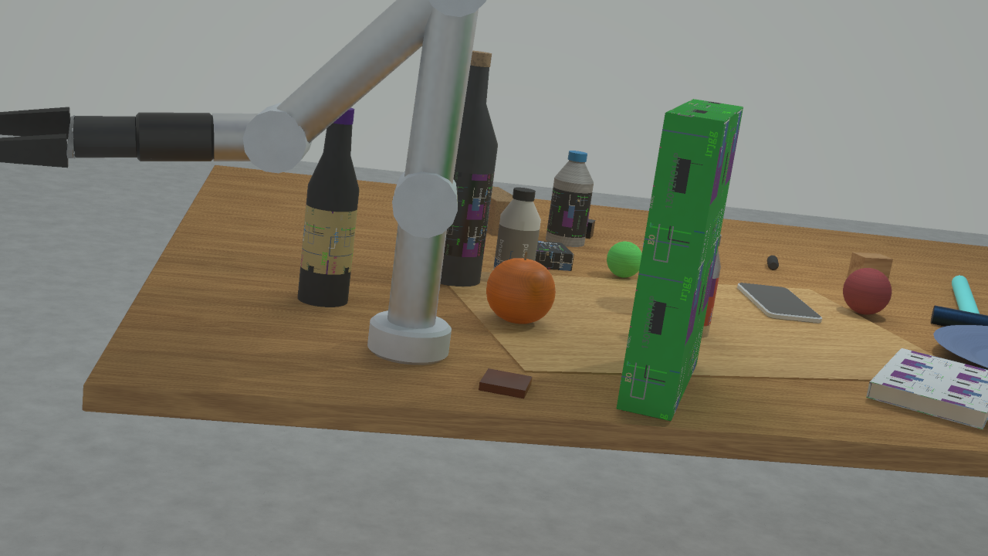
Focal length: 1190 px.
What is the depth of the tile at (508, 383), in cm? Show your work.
True size ≈ 4.8 cm
Opposite edges: (481, 378), (528, 387)
Size in pixels = √((528 - 481)² + (387 - 378)²) = 48 px
Distance from the camera = focal length · true size / size in pixels = 1190 · 4.8 / 48 = 119.0 cm
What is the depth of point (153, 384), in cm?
108.5
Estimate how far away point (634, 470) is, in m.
2.64
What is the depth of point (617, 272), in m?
1.71
